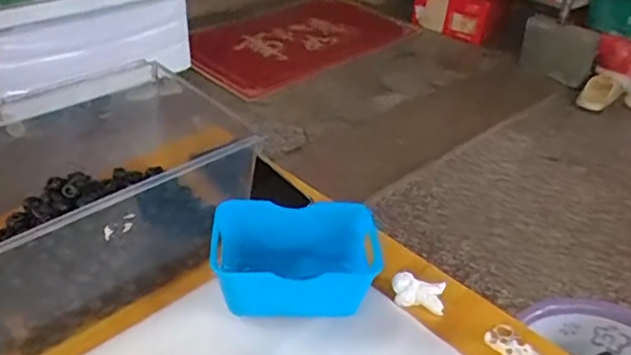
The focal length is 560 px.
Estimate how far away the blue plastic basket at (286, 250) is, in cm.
52.6
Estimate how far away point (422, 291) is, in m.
0.547
